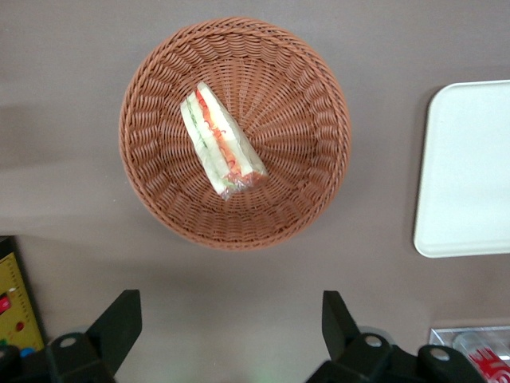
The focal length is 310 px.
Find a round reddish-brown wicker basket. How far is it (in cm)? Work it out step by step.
Pixel: (319, 95)
Opposite edges: (163, 41), (305, 226)
Size in pixels = sqrt((305 - 163)^2 + (226 - 41)^2) = 233 px
Real size ≈ 28.5 cm
Distance = focal length * real size / size in pixels = 310 * 28.5 / 233 = 37.9 cm
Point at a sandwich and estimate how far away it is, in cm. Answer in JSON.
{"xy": [219, 143], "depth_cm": 34.0}
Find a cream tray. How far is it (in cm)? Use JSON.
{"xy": [471, 167], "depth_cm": 45.5}
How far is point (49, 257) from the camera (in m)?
0.499
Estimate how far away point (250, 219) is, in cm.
45.8
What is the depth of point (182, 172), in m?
0.441
